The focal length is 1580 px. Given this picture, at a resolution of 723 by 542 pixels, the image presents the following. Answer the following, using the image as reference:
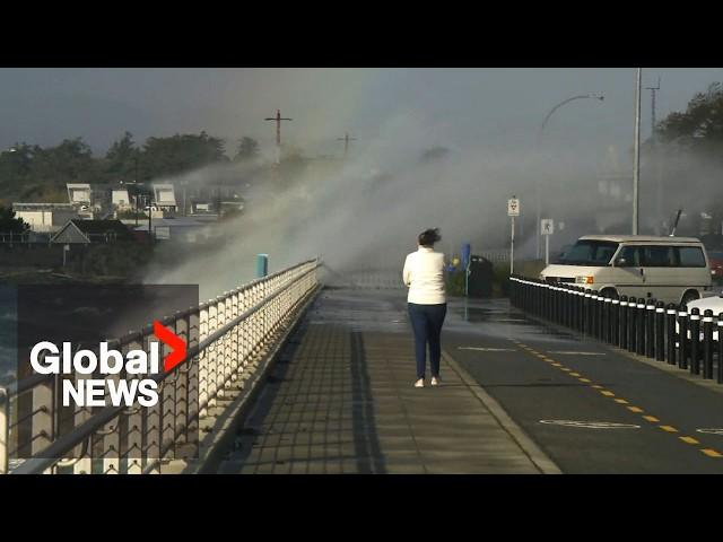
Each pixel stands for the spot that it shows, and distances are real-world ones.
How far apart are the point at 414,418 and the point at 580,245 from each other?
25.6 metres

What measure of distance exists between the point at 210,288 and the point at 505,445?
64.2m

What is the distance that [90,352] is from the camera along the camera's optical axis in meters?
9.54

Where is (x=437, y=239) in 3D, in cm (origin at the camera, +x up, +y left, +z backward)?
(41, -100, -2072)

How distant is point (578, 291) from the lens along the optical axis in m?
37.1

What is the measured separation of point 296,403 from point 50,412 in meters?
10.6

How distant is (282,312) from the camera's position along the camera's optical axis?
34406 mm

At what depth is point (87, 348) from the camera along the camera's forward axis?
9.67 meters

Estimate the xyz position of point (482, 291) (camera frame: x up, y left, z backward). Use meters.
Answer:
(-0.76, -4.43, -57.69)

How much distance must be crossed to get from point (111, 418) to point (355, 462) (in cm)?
443

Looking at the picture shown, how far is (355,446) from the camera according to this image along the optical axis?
597 inches

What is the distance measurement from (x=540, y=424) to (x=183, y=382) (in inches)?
190

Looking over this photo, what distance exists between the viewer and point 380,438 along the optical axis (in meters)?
15.8

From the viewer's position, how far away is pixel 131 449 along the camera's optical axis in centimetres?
1121

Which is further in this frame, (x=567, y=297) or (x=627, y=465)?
(x=567, y=297)

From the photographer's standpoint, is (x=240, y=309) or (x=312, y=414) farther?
(x=240, y=309)

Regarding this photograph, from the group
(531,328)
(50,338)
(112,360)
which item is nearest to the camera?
(112,360)

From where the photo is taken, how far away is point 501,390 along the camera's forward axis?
21531 mm

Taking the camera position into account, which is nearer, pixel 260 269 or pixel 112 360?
pixel 112 360

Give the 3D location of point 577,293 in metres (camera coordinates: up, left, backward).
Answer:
(-0.52, -5.06, -37.00)

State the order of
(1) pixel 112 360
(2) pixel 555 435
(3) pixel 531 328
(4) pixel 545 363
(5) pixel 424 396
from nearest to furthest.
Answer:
(1) pixel 112 360 < (2) pixel 555 435 < (5) pixel 424 396 < (4) pixel 545 363 < (3) pixel 531 328

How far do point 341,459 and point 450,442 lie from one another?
176cm

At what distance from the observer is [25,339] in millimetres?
61031
